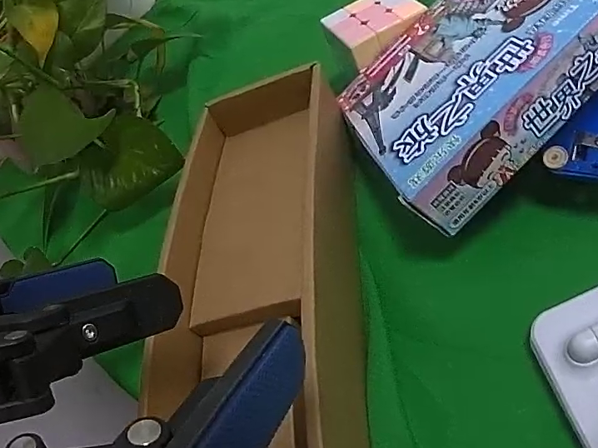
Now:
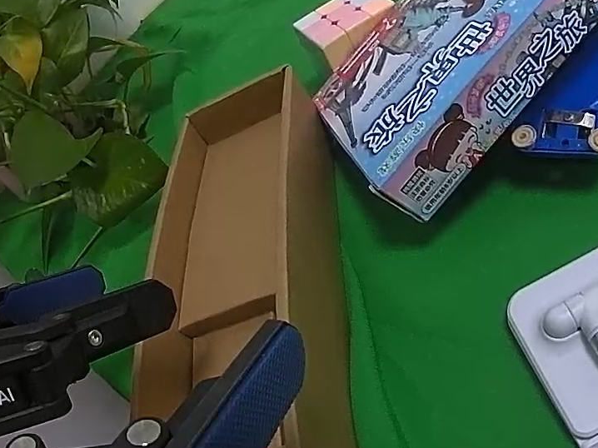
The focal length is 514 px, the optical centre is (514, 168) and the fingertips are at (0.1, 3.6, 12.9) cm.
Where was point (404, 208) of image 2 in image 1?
[432, 221]
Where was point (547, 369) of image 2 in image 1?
[569, 392]
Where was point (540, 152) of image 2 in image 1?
[570, 175]
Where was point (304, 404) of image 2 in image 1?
[322, 412]
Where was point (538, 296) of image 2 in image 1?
[564, 320]
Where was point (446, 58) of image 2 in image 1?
[484, 73]
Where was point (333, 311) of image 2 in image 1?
[351, 318]
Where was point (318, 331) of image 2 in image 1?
[336, 337]
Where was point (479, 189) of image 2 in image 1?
[504, 205]
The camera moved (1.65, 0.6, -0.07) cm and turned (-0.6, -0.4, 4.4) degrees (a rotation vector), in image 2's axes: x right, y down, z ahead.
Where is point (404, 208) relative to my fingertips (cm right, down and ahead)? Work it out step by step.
Same point in image 1: (432, 221)
Lens distortion: small
With the camera's turn undone = (432, 221) rotated by (0.6, 0.4, -4.4) degrees = (440, 221)
Shift in x = 440 - 404 = 36 px
Pixels from centre = 440 - 514 = -74 px
Depth = (focal length * move right - pixels from centre * move ahead) / shift = (514 * 1.65 - (-74) * (-0.07)) / 36 = (848.1 - 5.18) / 36 = 842.92 / 36 = 23.4 cm
Right of the camera = (x - centre x) * depth / focal length = (404 - 514) * 23.4 / 514 = -5.0 cm
Down from the camera = (y - centre y) * depth / focal length = (208 - 168) * 23.4 / 514 = 1.8 cm
Offset = (right, down, depth) - fingertips = (-5.0, 1.8, 23.4) - (0.1, 3.6, 12.9) = (-5.1, -1.8, 10.5) cm
Would the fingertips close on that exact spot? no
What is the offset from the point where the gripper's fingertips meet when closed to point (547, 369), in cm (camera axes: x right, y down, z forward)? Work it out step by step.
Same point in image 1: (569, 392)
Lens distortion: too large to triangulate
Estimated depth ≈ 18.7 cm
Right of the camera ≈ 1.3 cm
Down from the camera ≈ 7.8 cm
Offset = (right, down, depth) - fingertips = (1.3, 7.8, 18.7) - (0.1, 3.6, 12.9) = (1.2, 4.2, 5.8) cm
Would the fingertips close on that exact spot? no
